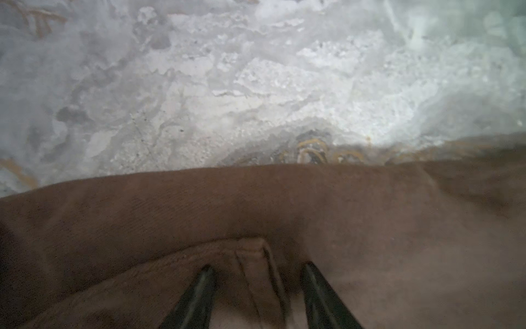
Prompt: Does reaching the brown fabric at <411, 234> mean moving the hand left or right? Tell me briefly.
Response: From what I can see, right.

Prompt: Need depth of the brown fabric at <411, 234> from the camera. Roughly is fine. Answer in a sentence.
Response: The depth is 4 inches.

